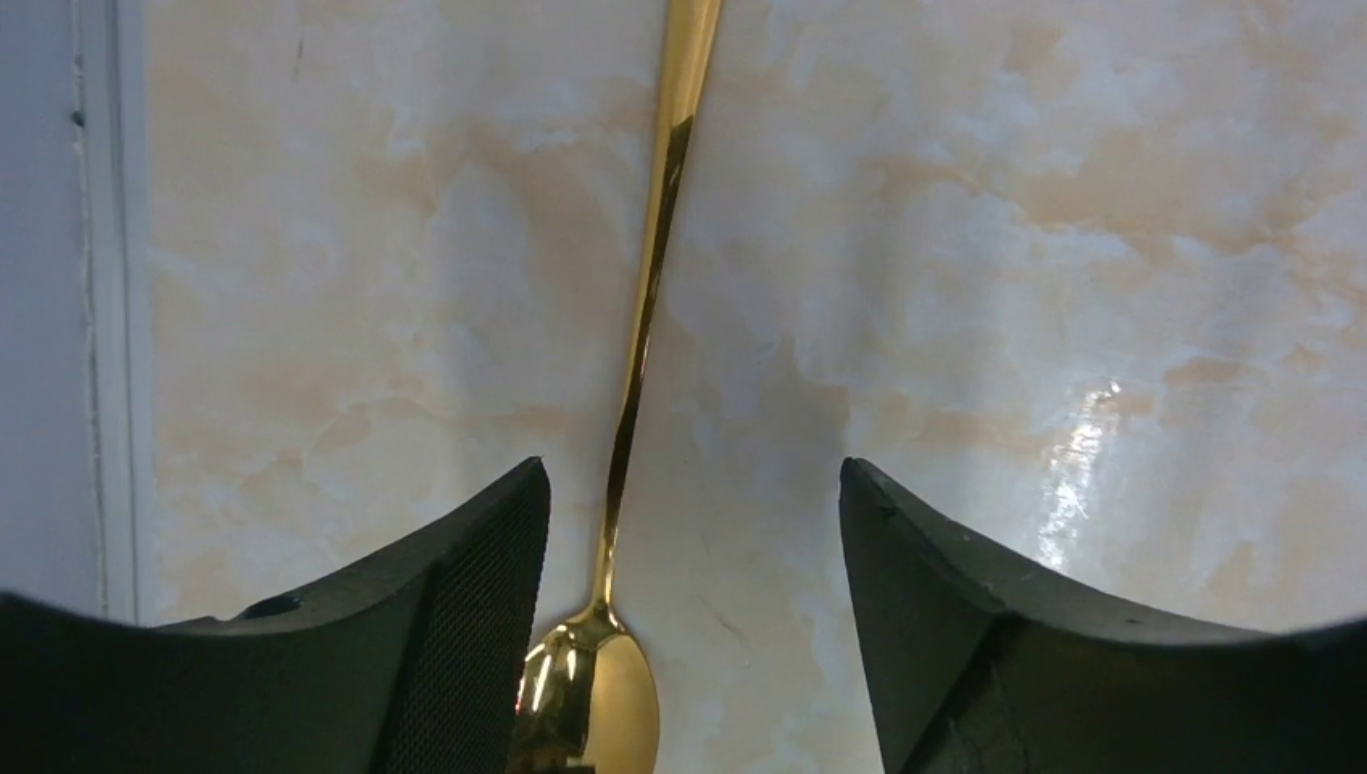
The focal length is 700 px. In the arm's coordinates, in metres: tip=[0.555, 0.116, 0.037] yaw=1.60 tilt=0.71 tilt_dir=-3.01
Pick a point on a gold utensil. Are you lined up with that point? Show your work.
Gold utensil: pixel (585, 724)
Going straight down, the gripper lands at: (698, 465)
Gap right in the image ≈ -0.027 m
Gap up in the image ≈ -0.065 m
Image right, in the arm's axes = (cos(yaw), sin(yaw)) = (cos(1.60), sin(1.60)) = (-0.029, 1.000)
Image up, in the arm's axes = (-sin(yaw), cos(yaw)) = (-1.000, -0.029)
Move = gap right · image right + gap up · image up = -0.027 · (-0.029, 1.000) + (-0.065) · (-1.000, -0.029) = (0.066, -0.025) m
New position = tip + move = (0.555, 0.116) + (0.066, -0.025) = (0.621, 0.091) m
Length of the move = √(0.066² + (-0.025)²) = 0.071 m
Lined up (within 0.02 m)? 0.071 ≥ 0.02, so no
